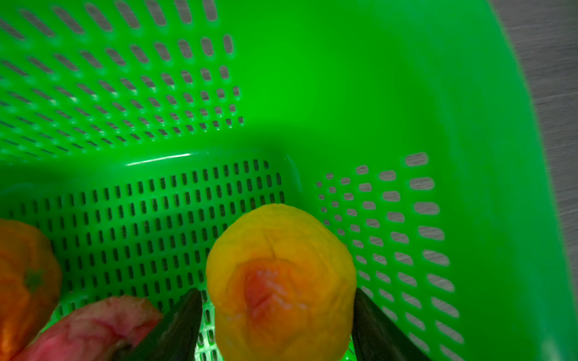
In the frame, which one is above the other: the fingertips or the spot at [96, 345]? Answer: The fingertips.
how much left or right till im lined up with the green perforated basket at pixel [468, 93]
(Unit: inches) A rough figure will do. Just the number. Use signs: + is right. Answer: 2
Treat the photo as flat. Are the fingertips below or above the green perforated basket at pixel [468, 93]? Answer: Below.
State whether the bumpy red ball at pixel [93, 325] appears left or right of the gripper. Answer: left
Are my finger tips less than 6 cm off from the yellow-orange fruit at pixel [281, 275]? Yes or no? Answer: Yes.
